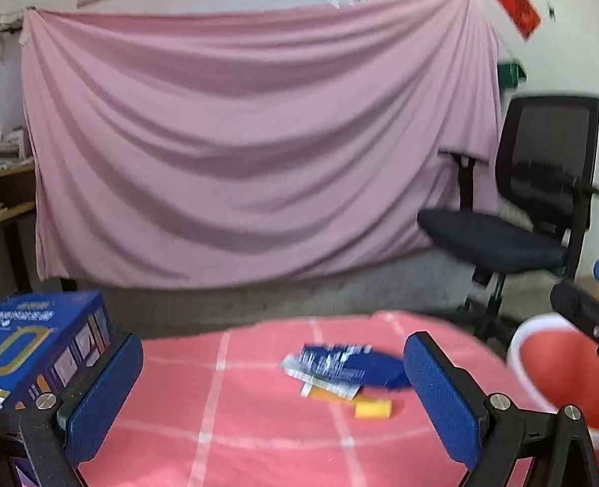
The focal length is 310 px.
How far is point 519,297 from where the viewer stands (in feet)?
4.516

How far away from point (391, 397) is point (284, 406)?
0.309 feet

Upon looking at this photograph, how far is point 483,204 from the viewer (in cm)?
110.4

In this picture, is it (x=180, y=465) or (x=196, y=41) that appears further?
(x=196, y=41)

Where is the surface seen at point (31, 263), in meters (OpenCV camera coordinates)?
(-1.172, 0.087, 0.983)

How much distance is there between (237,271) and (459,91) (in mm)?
1107

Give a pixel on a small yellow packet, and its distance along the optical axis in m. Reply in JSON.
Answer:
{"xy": [373, 409], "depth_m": 0.222}

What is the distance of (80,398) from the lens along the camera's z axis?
0.190 feet

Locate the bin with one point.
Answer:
[556,360]

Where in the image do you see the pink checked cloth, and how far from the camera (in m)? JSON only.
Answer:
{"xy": [258, 451], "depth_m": 0.179}

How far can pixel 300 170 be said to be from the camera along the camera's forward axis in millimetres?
1017

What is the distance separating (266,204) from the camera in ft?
3.329

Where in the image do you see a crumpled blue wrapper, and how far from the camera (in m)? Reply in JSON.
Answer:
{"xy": [344, 363], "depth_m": 0.262}

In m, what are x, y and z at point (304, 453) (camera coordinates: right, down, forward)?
(0.007, 0.145, 0.180)

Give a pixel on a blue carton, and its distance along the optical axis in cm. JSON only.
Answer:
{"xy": [16, 350], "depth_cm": 13.8}

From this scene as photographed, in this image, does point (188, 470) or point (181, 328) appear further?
point (181, 328)

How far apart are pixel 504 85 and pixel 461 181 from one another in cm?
51.9

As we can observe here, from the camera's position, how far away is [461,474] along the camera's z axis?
145 mm

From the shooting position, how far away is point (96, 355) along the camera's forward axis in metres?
0.218

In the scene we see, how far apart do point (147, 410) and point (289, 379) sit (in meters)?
0.130

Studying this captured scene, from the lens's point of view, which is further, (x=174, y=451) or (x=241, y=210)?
(x=241, y=210)

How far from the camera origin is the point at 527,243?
66.2 cm
